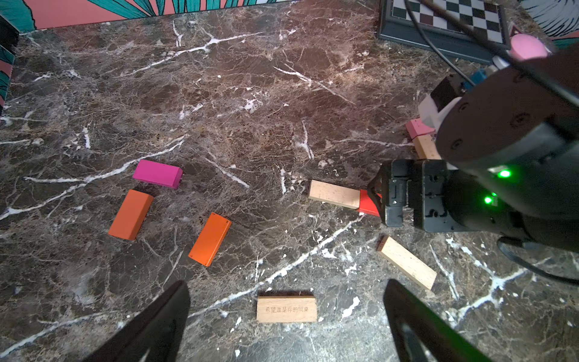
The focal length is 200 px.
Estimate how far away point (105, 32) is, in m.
0.399
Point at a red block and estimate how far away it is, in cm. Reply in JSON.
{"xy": [366, 205], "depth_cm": 29.8}
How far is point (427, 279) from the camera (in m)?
0.271
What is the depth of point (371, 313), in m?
0.267
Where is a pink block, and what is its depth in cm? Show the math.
Position in the image: (153, 172)
Edges: (136, 168), (180, 178)
Apparent size = √((180 − 136)² + (178 − 168)²) = 45 px
Real size ≈ 6.5 cm
Depth = focal length × real size / apparent size = 200 × 6.5 / 45 = 28.9 cm
